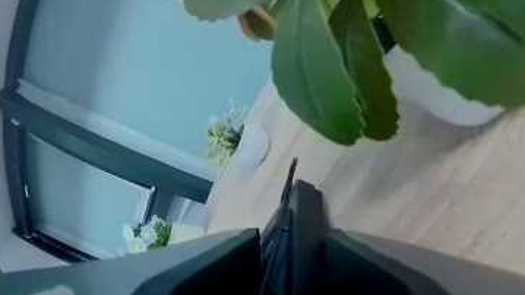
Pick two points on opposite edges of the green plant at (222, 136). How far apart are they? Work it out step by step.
Actual span ≈ 7.5 cm
Opposite edges: (218, 164), (227, 113)
Span in the image = √((227 − 218)² + (164 − 113)²) = 52 px
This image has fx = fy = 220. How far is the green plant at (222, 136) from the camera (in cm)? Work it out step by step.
Distance = focal length × actual span ÷ span in the image = 220 × 7.5 ÷ 52 = 31.7 cm
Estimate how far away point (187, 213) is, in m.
0.999
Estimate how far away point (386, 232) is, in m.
0.105
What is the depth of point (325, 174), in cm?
17.4
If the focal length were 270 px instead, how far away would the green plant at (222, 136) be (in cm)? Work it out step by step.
Distance = focal length × actual span ÷ span in the image = 270 × 7.5 ÷ 52 = 38.9 cm
